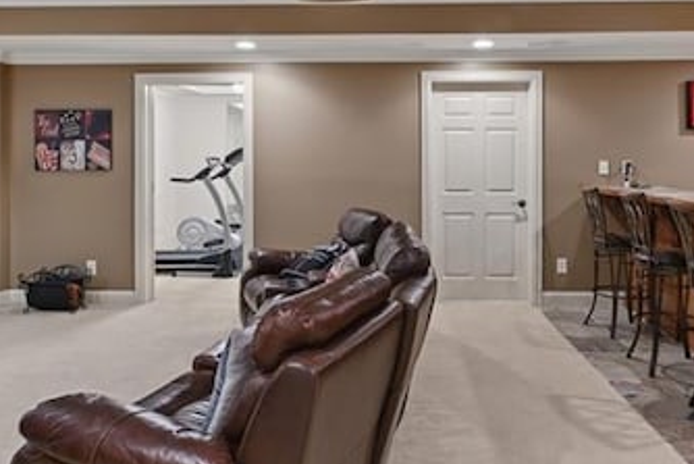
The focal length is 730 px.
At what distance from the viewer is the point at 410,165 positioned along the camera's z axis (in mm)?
6814

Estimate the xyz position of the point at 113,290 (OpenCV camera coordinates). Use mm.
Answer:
(-2192, 542, 6985)

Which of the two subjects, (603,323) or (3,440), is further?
(603,323)

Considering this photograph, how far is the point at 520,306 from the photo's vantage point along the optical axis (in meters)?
6.63

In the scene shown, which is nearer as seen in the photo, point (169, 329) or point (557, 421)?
point (557, 421)

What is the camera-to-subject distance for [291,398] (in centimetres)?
180

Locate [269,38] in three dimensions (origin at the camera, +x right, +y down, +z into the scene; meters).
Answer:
(-0.61, -1.53, 5.75)

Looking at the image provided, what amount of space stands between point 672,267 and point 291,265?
2.56m

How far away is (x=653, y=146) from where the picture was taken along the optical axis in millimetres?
6555

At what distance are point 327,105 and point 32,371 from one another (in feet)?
11.3

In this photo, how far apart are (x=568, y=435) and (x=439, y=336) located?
2115 mm

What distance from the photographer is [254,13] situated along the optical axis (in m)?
5.64

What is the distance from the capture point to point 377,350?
2171 mm

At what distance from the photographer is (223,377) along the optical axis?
2.10 metres

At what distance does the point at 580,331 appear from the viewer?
5.63 metres

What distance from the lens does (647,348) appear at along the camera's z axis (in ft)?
16.6

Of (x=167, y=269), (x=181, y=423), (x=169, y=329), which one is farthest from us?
(x=167, y=269)

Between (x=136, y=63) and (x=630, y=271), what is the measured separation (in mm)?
4767

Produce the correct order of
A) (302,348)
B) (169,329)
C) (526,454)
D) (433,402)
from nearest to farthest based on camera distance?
(302,348) < (526,454) < (433,402) < (169,329)

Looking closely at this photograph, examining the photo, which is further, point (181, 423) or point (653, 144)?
point (653, 144)

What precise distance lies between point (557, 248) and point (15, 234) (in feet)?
16.7

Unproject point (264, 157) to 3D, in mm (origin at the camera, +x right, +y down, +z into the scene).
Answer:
(-764, -709, 6872)

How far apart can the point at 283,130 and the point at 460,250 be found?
202cm
